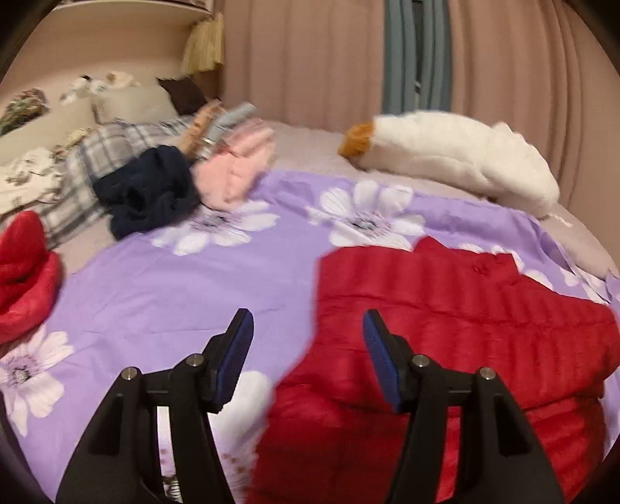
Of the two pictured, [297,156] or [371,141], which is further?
[297,156]

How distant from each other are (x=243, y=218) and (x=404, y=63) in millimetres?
1040

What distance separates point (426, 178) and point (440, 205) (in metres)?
0.105

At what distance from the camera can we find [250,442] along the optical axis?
0.430 feet

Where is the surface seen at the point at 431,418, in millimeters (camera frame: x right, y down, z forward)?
(33, 45, 47)

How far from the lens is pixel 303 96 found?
103.3 centimetres

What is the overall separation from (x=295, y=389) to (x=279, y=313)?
4.48 inches

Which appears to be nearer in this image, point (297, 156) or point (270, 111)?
point (297, 156)

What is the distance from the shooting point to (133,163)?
0.485 meters

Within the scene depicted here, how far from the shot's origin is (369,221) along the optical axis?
16.59 inches

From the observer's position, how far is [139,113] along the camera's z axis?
2.288 ft

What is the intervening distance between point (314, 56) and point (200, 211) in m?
1.037

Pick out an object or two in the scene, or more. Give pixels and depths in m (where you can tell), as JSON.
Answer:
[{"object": "dark navy garment", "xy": [147, 193], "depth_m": 0.375}, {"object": "red quilted puffer jacket", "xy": [445, 349], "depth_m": 0.144}, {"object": "grey plaid cloth", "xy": [89, 170]}, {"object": "folded pink fleece garment", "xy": [232, 170], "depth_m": 0.485}]

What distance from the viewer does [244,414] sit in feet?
0.499

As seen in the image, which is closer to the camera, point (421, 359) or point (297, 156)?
point (421, 359)

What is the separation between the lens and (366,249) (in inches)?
9.19

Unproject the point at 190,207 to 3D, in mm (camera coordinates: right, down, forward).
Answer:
(-236, -90, 412)

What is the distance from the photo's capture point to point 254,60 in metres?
0.966
